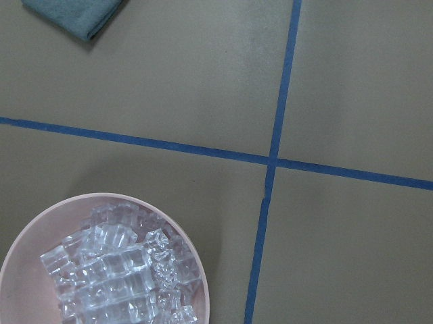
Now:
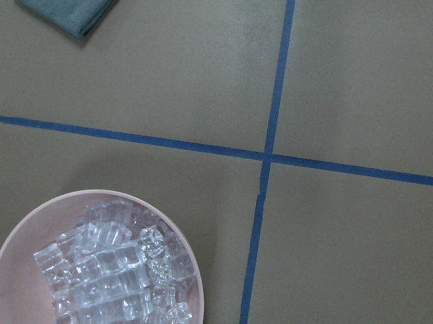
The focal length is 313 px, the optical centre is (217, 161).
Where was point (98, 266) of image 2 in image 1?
[104, 268]
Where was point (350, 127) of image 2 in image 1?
[355, 132]
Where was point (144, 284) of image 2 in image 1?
[149, 287]
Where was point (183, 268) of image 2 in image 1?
[188, 271]
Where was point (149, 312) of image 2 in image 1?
[154, 314]
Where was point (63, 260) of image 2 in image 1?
[69, 262]
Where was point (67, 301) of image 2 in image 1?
[73, 303]
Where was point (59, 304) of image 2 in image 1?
[65, 306]
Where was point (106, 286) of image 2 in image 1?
[112, 289]
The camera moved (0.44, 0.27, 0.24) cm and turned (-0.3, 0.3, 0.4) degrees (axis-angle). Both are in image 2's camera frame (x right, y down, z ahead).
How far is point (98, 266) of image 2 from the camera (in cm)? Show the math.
Match in image 1: (104, 268)
Lens distortion: small
Without the rotation = (104, 268) rotated by (0.3, -0.3, -0.4) degrees = (103, 267)
Shift in x = 103 - 98 = 5 px, too small to triangulate
Depth ≈ 31.9 cm
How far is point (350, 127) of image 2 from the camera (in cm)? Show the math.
Match in image 1: (355, 132)
Lens distortion: small
Without the rotation = (355, 132) rotated by (0.3, -0.3, -0.4) degrees = (353, 129)
Shift in x = 353 - 350 = 3 px, too small to triangulate
Depth ≈ 36.6 cm
